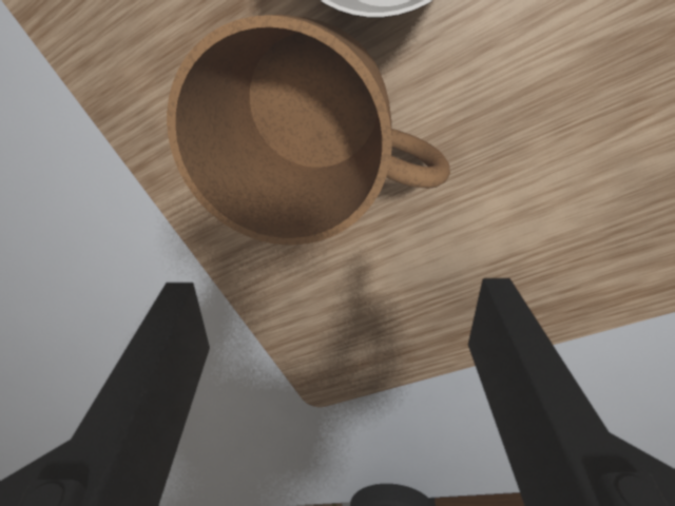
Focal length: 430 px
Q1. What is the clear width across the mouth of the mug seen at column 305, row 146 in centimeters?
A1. 8.8

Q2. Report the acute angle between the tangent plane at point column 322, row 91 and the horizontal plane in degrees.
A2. 0

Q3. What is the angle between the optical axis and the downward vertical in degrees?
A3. 31

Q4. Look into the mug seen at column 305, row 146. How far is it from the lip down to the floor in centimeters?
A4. 8.7

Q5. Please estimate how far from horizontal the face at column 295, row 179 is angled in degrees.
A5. 84

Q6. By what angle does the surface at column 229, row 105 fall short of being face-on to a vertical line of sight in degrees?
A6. 85

